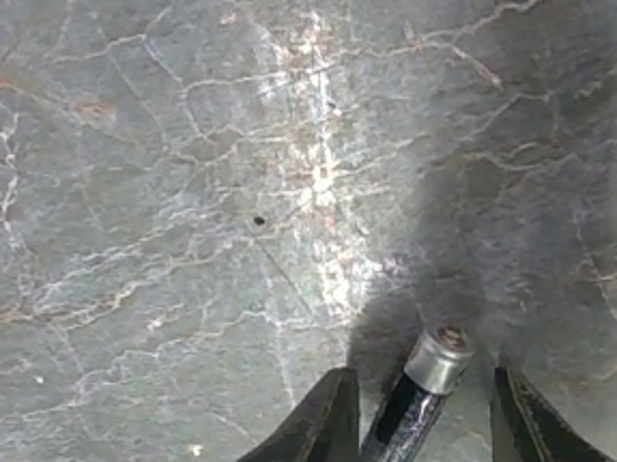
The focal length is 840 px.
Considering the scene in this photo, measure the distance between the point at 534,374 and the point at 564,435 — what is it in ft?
0.129

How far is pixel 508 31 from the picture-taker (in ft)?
0.425

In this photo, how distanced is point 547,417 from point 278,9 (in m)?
0.076

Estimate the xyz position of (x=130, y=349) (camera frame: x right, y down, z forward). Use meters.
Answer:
(-0.034, 0.023, 0.166)

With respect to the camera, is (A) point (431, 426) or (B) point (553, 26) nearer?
(B) point (553, 26)

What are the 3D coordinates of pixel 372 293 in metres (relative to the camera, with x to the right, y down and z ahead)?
(0.012, 0.011, 0.149)

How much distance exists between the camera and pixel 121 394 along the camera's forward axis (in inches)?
6.70

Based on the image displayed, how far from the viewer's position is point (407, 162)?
0.460ft

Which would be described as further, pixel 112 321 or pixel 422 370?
pixel 112 321

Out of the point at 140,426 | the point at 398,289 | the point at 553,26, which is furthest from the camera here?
the point at 140,426

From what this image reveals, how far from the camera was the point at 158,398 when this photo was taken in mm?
168

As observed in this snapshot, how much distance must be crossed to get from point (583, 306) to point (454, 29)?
51mm

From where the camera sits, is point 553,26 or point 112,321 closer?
point 553,26

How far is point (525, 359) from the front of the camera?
0.475 ft

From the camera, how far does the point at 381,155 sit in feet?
0.463

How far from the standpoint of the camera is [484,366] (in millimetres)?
147

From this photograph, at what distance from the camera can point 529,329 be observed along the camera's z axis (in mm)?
143

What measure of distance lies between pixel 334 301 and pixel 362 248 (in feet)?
0.039

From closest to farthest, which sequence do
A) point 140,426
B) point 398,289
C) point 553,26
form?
point 553,26
point 398,289
point 140,426

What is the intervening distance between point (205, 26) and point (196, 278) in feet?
0.146

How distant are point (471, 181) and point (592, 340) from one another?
0.115 ft

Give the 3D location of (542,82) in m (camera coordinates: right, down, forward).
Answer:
(0.037, -0.023, 0.130)

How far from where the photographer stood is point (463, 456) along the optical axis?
6.07 inches
